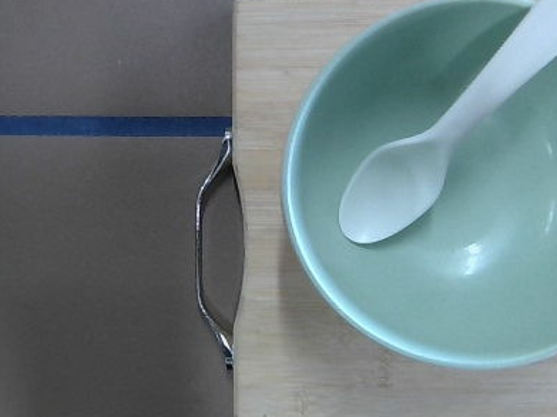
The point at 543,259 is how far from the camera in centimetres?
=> 28.2 centimetres, roughly.
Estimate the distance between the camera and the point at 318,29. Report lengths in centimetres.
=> It's 31.5 centimetres away.
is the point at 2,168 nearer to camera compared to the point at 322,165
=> nope
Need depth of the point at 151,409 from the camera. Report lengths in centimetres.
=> It's 32.8 centimetres away.
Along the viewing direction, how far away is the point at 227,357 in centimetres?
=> Somewhere near 32.1 centimetres.
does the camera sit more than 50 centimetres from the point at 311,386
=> nope
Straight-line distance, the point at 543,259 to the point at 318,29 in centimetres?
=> Close to 14.3 centimetres.
